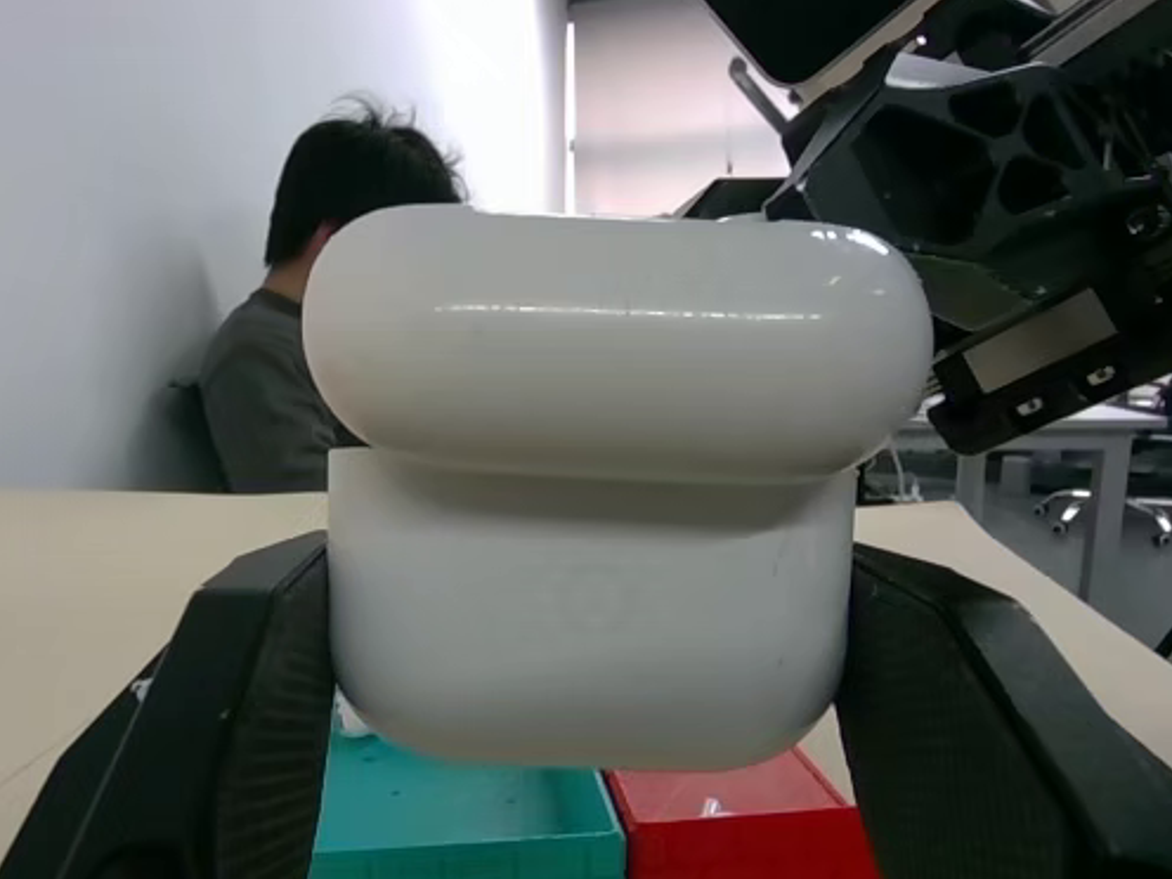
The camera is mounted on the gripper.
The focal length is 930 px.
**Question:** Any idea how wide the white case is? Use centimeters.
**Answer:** 5 cm

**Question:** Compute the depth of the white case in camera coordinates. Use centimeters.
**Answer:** 8 cm

